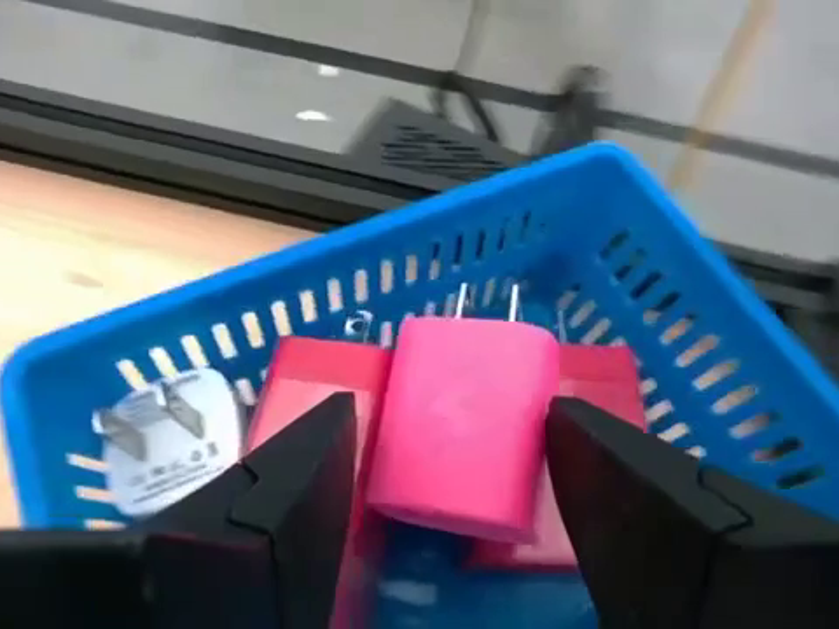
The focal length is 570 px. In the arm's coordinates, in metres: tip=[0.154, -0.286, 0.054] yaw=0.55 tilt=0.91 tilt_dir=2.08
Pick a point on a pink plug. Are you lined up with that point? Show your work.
Pink plug: pixel (460, 423)
Going straight down, the gripper lands at: (449, 414)
Gap right in the picture ≈ -0.001 m
Gap up in the picture ≈ -0.009 m
Picture right, in the arm's axes = (cos(yaw), sin(yaw)) = (cos(0.55), sin(0.55)) = (0.853, 0.523)
Picture up, in the arm's axes = (-sin(yaw), cos(yaw)) = (-0.523, 0.853)
Move = gap right × picture right + gap up × picture up = -0.001 × (0.853, 0.523) + (-0.009) × (-0.523, 0.853) = (0.004, -0.008) m
Goal = tip + move = (0.154, -0.286) + (0.004, -0.008) = (0.158, -0.294) m
Distance to move = √(0.004² + (-0.008)²) = 0.009 m
Lined up (within 0.02 m)? 0.009 < 0.02, so yes
